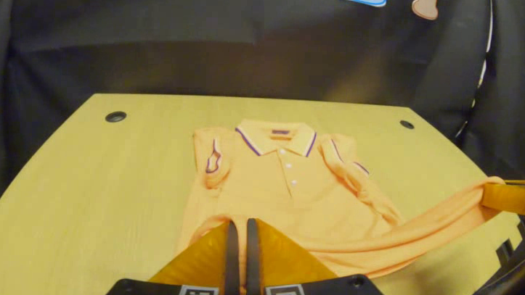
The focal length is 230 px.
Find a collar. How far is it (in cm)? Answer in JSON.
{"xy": [258, 133], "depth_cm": 52.3}
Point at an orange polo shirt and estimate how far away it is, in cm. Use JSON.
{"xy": [281, 172], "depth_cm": 41.3}
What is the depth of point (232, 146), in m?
0.474
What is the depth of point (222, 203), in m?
0.335
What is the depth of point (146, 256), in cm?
23.8
